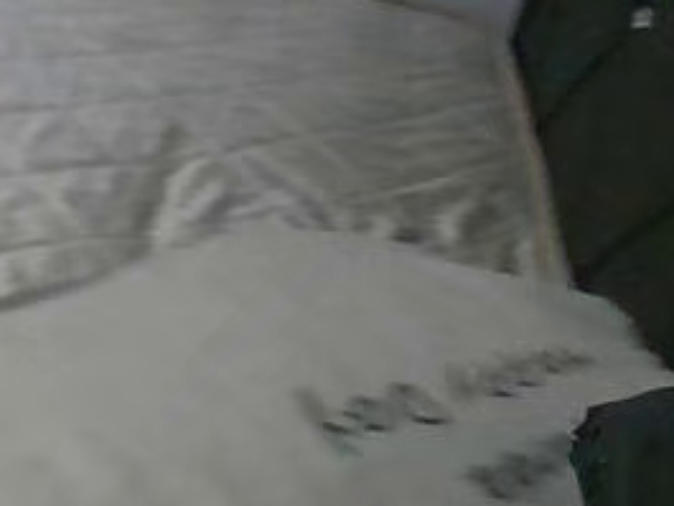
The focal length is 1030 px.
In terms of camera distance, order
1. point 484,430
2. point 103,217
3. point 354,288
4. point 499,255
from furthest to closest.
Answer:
point 499,255 → point 103,217 → point 354,288 → point 484,430

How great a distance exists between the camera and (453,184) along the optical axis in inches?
37.54

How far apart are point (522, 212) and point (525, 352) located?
50.3 centimetres

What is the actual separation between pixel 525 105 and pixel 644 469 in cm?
105.7

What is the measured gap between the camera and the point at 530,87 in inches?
44.64

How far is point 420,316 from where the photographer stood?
449mm

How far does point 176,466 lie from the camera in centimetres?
32.1

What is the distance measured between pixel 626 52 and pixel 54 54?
1.625ft

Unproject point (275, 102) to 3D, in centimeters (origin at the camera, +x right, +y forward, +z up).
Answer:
(-5.9, 100.3, 13.9)

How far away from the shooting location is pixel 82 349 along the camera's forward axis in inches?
14.63

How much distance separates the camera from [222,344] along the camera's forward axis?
1.276 ft

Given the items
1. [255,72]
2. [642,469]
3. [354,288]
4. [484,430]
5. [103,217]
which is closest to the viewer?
[642,469]

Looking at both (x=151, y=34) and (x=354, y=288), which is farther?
(x=151, y=34)

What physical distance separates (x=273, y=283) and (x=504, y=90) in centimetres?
76.0

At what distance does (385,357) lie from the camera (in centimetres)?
40.9

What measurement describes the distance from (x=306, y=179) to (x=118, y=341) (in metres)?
0.529

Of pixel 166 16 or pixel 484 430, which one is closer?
pixel 484 430

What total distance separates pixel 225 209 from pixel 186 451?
0.503m

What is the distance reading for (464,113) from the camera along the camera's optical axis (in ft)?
3.567

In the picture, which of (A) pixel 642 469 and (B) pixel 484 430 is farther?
(B) pixel 484 430

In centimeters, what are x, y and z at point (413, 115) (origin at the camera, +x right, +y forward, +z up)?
(7.0, 105.4, 13.0)

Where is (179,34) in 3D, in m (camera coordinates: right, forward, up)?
(-0.163, 1.084, 0.222)

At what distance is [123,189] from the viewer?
80.3 centimetres
